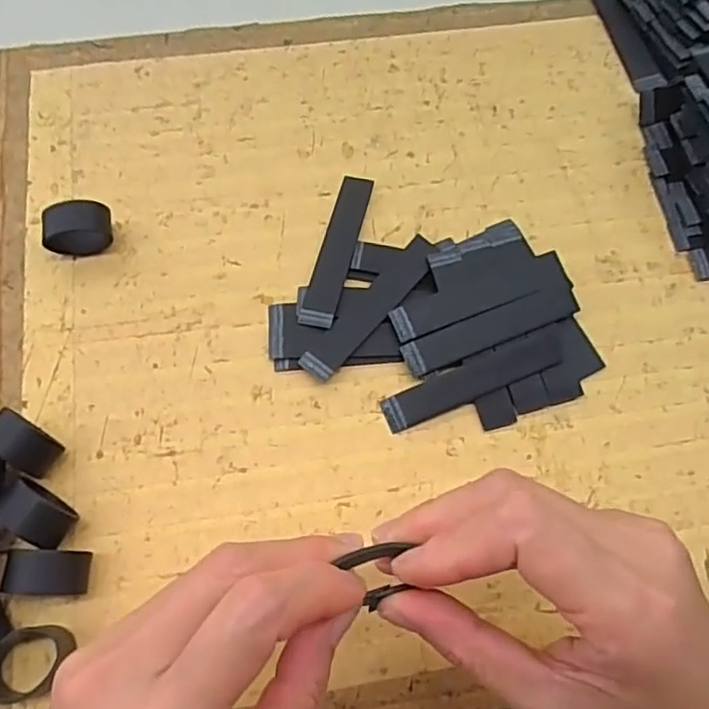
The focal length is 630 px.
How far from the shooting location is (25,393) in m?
0.298

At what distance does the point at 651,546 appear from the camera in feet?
0.605

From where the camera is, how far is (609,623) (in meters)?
0.167

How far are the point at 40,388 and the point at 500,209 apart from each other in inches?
10.00

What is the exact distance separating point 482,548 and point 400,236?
7.73 inches

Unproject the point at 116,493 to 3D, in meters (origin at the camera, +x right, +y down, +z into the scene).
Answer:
(-0.108, 0.063, 0.284)

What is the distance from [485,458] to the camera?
296mm

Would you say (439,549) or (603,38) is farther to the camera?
(603,38)

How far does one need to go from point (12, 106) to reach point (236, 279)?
17.4cm

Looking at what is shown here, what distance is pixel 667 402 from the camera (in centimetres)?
31.0

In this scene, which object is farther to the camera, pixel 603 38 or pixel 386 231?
pixel 603 38

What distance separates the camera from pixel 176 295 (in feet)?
1.048

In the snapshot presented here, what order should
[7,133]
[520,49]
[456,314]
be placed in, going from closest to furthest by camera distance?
1. [456,314]
2. [7,133]
3. [520,49]

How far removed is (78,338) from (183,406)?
64mm

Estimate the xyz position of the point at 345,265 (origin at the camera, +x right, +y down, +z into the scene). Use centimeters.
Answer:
(-0.5, -4.6, 32.5)

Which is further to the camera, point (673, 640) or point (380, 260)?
point (380, 260)

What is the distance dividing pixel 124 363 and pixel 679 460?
27.2 centimetres

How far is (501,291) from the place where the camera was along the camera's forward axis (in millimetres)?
314

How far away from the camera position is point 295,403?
303 millimetres

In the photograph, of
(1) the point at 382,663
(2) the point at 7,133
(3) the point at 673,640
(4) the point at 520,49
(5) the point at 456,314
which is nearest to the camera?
(3) the point at 673,640

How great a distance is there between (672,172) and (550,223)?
0.081m

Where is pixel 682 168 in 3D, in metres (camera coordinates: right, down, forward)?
(0.186, -0.105, 0.355)

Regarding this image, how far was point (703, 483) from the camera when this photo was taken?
0.295 metres
